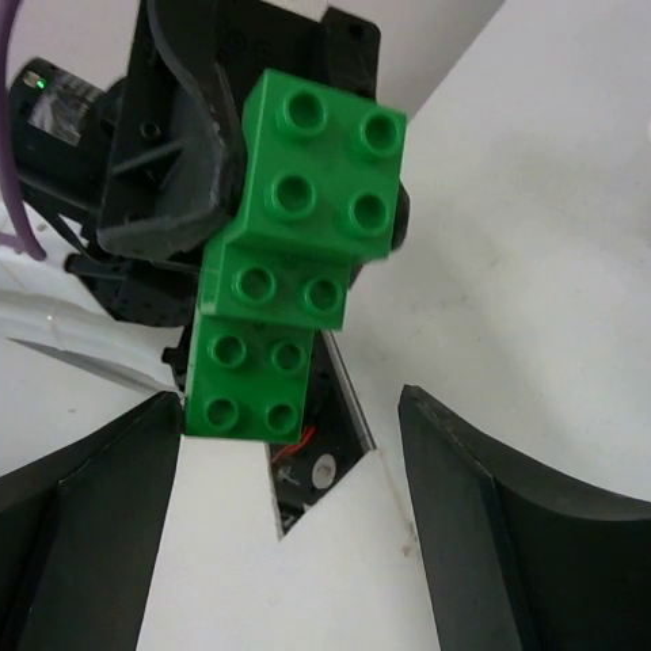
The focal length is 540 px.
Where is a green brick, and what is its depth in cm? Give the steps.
Location: (247, 376)
Endpoints: (187, 372), (305, 388)
Size in the image = sqrt((305 - 187)^2 + (388 - 372)^2) = 119 px
Physical size: about 3.0 cm
Depth = focal length * physical size / size in the image = 540 * 3.0 / 119 = 13.6 cm
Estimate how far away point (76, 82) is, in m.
0.241
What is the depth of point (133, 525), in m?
0.109
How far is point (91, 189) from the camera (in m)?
0.248
